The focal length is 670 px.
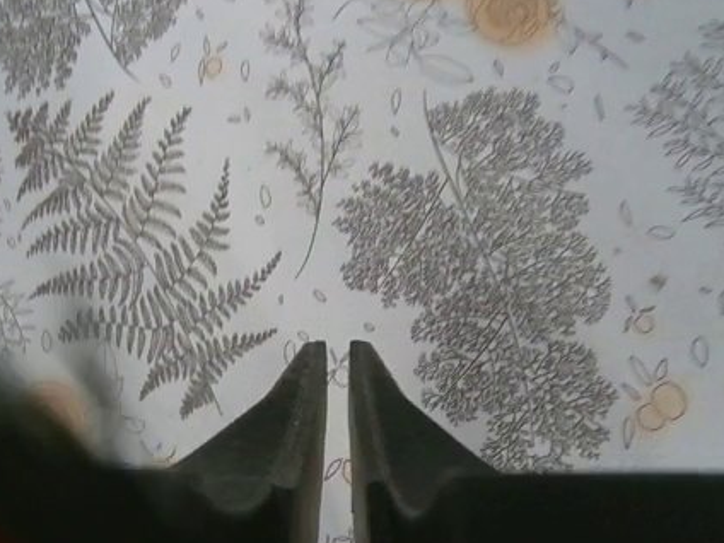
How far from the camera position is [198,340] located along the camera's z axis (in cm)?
25.1

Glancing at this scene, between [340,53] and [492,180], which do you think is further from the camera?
[340,53]

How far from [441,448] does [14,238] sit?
251mm

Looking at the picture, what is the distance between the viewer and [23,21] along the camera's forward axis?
29.2 centimetres

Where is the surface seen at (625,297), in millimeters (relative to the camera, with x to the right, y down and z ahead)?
(84, 8, 215)

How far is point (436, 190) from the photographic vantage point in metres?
0.235

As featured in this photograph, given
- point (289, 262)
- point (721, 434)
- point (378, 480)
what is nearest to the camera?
point (378, 480)

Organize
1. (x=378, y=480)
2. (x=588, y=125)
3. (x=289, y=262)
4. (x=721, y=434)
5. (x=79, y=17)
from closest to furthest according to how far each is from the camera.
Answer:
1. (x=378, y=480)
2. (x=721, y=434)
3. (x=588, y=125)
4. (x=289, y=262)
5. (x=79, y=17)

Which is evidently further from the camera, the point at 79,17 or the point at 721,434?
the point at 79,17

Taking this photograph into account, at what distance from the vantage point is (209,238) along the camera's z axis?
0.255 m

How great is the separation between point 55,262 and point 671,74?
0.790 feet

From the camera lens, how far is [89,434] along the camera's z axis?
0.258 metres

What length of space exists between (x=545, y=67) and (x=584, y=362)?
0.101 m

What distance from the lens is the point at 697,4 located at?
8.70 inches

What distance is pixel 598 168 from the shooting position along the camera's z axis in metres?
0.222

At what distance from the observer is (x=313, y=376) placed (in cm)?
11.8

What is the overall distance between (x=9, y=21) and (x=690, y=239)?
0.960 ft

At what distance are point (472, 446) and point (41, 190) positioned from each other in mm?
202

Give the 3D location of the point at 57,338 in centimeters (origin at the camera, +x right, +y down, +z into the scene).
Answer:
(-12.3, 2.7, 26.7)

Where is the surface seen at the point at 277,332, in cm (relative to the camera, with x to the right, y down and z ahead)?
(-3.1, 2.2, 24.4)

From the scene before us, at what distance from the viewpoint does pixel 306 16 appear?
0.257 metres

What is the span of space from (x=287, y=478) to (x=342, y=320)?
163mm
